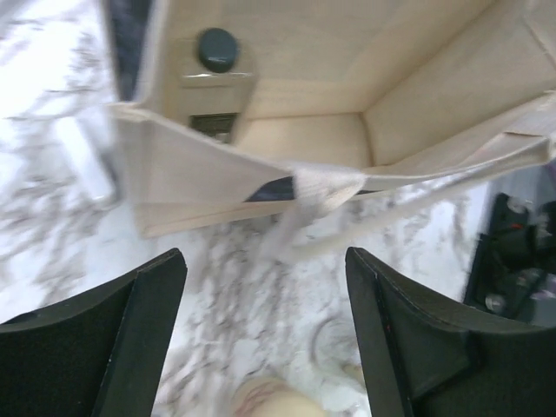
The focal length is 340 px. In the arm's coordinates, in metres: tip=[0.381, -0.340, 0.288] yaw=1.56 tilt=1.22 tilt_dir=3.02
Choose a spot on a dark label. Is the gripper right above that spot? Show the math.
Dark label: at (217, 126)
Where the gripper would land: (205, 302)
Gap right in the picture ≈ -0.007 m (measured in the arm's xy plane; from this camera angle, the point appears right of the landing spot)
Gap up in the picture ≈ 0.176 m
Picture right, in the arm's axes = (cos(yaw), sin(yaw)) = (cos(1.56), sin(1.56)) = (0.011, 1.000)
Picture up, in the arm's axes = (-sin(yaw), cos(yaw)) = (-1.000, 0.011)
Move = gap right × picture right + gap up × picture up = -0.007 × (0.011, 1.000) + 0.176 × (-1.000, 0.011) = (-0.176, -0.005) m
Goal = tip + move = (0.381, -0.340) + (-0.176, -0.005) = (0.205, -0.345) m
Length of the move = √((-0.176)² + (-0.005)²) = 0.176 m
Lined up (within 0.02 m)? 0.176 ≥ 0.02, so no
